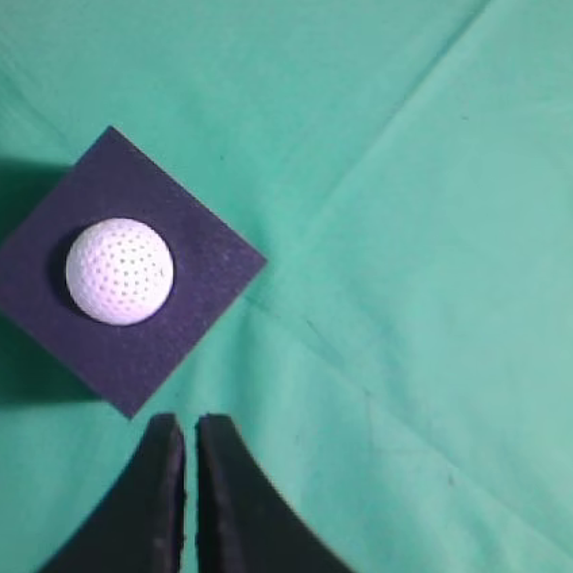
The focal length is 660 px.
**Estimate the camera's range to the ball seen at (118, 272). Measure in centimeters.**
23.9 cm.

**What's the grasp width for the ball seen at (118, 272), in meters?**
My estimate is 0.040 m.

